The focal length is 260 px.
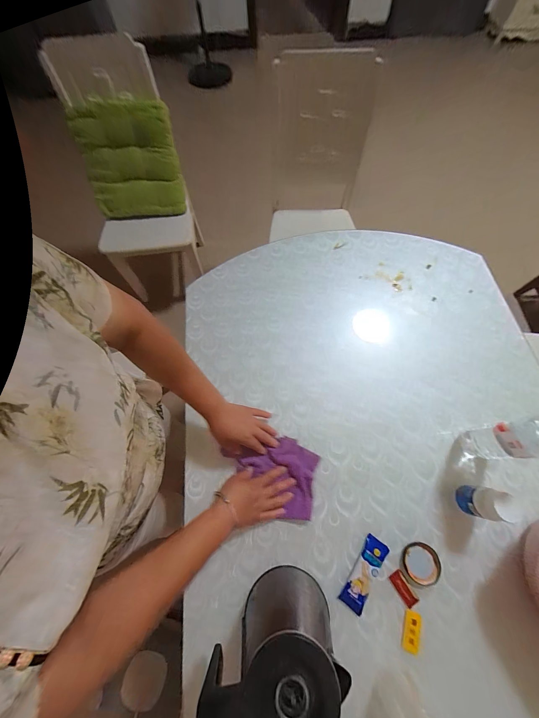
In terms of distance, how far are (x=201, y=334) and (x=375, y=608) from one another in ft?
2.173

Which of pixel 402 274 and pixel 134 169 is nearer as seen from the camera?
pixel 402 274

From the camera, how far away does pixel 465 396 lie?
59.4 centimetres

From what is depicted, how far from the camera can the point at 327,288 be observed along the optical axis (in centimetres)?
72.1

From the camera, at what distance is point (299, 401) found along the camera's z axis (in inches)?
23.69

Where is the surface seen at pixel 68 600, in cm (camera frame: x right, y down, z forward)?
(-15.9, 19.1, 20.3)

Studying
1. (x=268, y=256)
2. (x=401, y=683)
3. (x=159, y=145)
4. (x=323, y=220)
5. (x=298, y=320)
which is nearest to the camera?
(x=401, y=683)

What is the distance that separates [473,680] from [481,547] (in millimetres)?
190

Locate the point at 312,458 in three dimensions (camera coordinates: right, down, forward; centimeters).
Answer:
(8.9, 20.8, 53.7)

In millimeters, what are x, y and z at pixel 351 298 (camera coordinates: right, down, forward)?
(227, -167, 712)

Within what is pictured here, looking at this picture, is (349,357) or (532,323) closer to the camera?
(349,357)

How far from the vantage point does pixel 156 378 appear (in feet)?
1.460

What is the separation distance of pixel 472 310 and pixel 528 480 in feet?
1.326

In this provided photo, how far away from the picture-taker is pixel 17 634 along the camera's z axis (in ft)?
0.586

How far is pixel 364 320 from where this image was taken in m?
0.679

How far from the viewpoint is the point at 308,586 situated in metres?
0.463

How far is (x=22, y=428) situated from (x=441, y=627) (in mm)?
681

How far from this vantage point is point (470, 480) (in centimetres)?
53.3

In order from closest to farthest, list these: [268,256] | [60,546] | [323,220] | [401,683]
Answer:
[60,546], [401,683], [268,256], [323,220]

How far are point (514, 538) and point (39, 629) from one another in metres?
0.715

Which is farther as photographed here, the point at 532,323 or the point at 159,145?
the point at 532,323

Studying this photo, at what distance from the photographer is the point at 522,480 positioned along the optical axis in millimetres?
531

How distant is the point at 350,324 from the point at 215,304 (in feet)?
1.198
